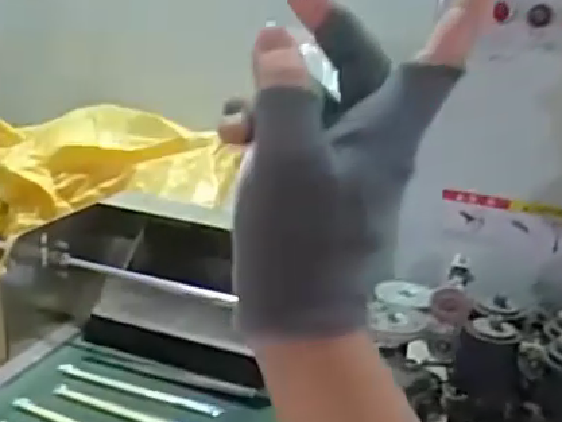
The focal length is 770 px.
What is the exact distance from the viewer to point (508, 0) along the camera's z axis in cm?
104.7

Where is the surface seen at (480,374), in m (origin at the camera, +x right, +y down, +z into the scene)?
(0.233, 0.192, 0.903)

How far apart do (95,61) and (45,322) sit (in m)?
1.711

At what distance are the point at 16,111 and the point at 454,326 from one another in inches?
84.91

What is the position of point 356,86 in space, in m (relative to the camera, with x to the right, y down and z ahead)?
(0.032, -0.052, 0.332)

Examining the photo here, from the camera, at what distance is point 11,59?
2.657 meters

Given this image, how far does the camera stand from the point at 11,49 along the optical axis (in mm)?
2644

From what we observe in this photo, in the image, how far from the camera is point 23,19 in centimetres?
263.1

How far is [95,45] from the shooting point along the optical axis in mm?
2620

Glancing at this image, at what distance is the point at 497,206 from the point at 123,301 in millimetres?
545

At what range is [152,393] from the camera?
3.043 ft

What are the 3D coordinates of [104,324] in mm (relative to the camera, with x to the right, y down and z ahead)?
(-243, 156, 1041)

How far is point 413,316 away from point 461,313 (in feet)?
0.230

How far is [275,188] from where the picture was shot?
0.280 m

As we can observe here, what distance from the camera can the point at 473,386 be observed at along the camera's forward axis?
911mm

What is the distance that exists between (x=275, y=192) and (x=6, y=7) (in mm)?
2576

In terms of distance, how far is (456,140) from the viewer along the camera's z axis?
3.667 ft

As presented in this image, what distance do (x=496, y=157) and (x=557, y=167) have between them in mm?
82
